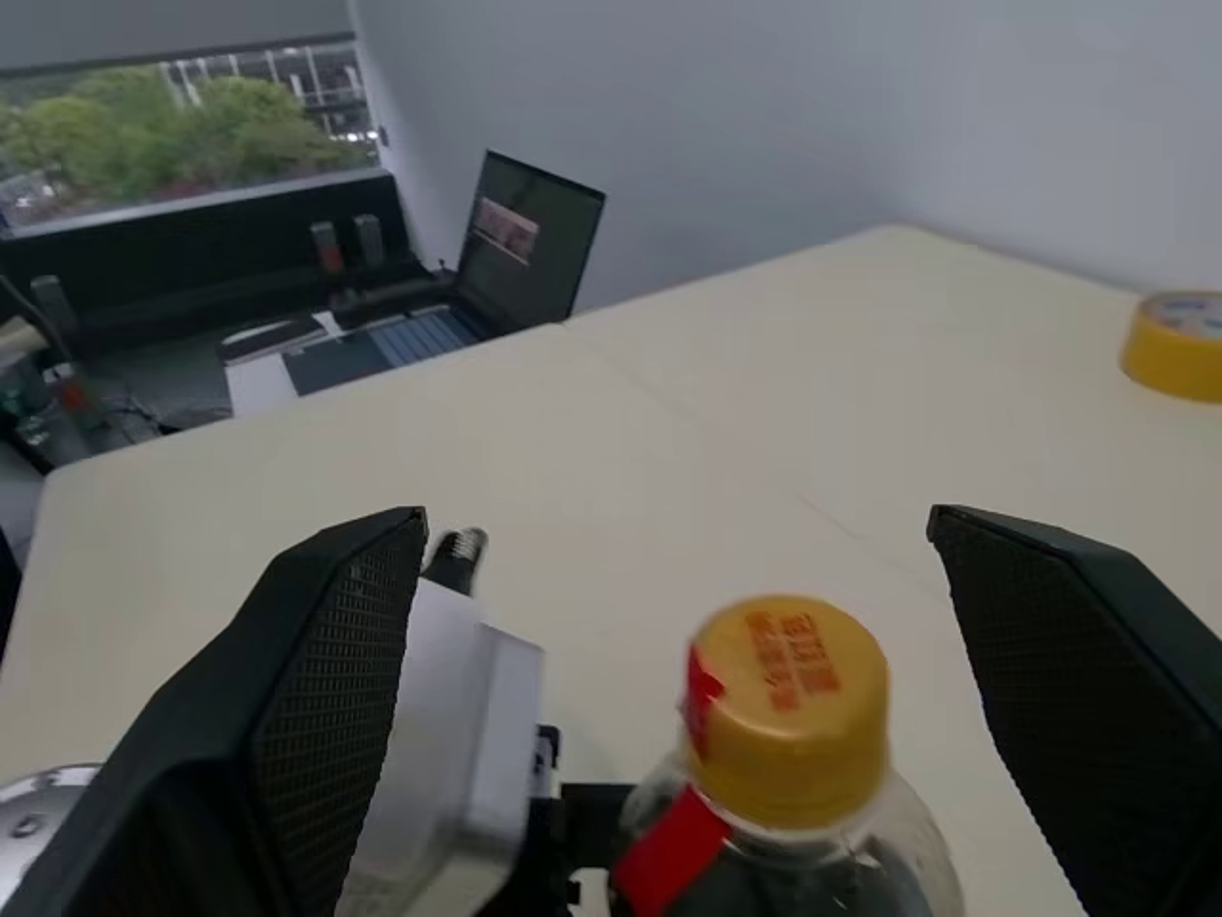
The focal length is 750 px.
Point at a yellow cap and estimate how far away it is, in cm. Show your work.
Location: (787, 677)
Edges: (785, 597), (785, 828)
Span in pixels = 828 - 597 = 231 px
Physical span ≈ 3.3 cm
Distance from the camera = focal length × physical span / span in pixels = 750 × 3.3 / 231 = 10.7 cm
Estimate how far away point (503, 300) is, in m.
0.963
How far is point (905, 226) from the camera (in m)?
0.811
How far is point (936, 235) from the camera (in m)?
0.786
